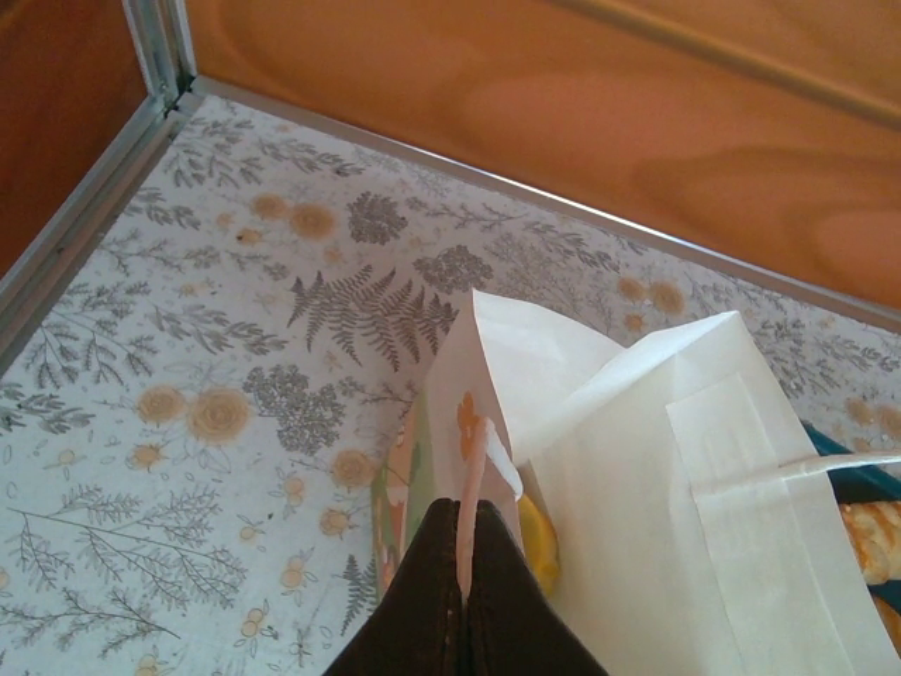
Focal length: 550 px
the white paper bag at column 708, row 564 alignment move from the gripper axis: 9 centimeters right and 9 centimeters down
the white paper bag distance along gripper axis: 7 centimeters
